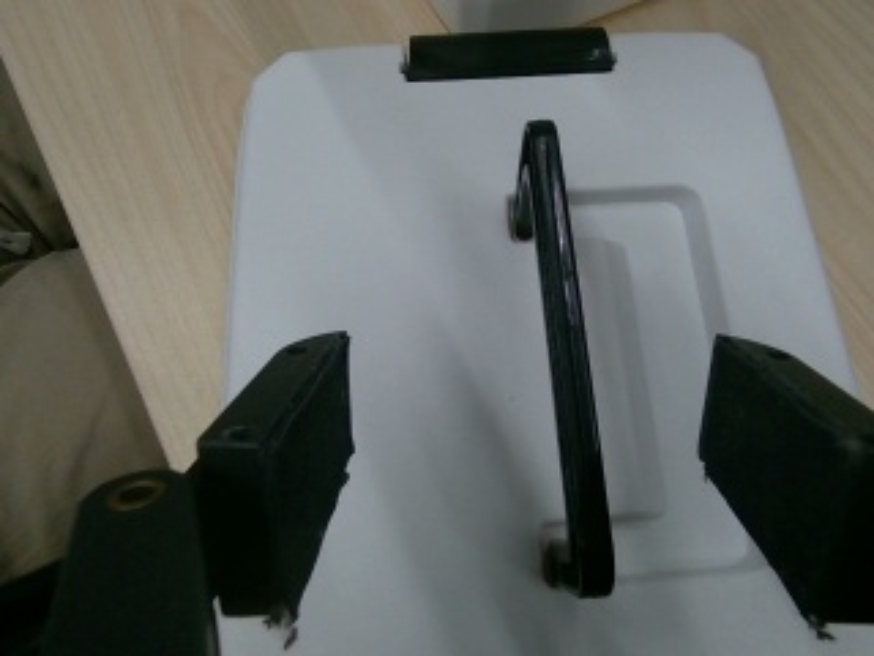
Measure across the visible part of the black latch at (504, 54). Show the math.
Real span ~ 6.8 cm
Edges: (404, 59), (609, 49)
Span in pixels = sqrt((609 - 404)**2 + (59 - 49)**2) = 205 px
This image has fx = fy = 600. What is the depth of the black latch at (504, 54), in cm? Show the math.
Depth = focal length * real span / span in pixels = 600 * 6.8 / 205 = 19.9 cm
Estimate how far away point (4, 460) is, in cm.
26.9
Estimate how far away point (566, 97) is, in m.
0.193
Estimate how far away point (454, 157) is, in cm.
18.5
